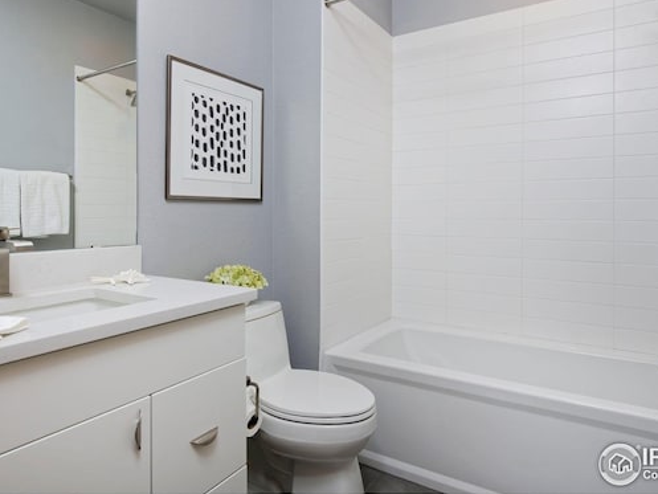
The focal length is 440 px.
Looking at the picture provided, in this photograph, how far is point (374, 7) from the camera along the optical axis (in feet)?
8.09

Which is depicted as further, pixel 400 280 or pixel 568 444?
pixel 400 280

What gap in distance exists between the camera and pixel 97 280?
141 cm

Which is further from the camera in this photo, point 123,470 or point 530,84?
point 530,84

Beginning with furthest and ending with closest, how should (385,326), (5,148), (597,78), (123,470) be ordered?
1. (385,326)
2. (597,78)
3. (5,148)
4. (123,470)

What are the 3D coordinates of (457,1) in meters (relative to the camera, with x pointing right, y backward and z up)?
(0.73, -2.45, 1.40)

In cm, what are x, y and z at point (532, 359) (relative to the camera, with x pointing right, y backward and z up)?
(102, -223, -56)

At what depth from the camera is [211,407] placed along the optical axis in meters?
1.18

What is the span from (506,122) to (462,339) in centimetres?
120

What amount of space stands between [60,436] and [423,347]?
76.1 inches

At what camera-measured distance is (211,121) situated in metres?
1.87

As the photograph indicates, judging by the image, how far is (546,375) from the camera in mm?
2187

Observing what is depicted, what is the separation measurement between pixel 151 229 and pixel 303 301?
799 millimetres

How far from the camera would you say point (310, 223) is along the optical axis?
2126 millimetres

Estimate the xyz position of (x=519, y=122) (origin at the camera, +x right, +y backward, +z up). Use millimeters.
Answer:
(1013, -2309, 663)

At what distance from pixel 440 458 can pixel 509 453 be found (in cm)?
28

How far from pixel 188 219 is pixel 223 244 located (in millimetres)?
221

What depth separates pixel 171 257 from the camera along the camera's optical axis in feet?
5.73

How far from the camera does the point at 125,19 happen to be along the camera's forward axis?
1529 millimetres

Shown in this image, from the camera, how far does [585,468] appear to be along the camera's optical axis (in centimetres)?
156

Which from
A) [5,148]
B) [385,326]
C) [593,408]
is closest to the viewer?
[5,148]

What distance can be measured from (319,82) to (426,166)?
2.85ft

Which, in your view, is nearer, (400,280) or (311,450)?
(311,450)
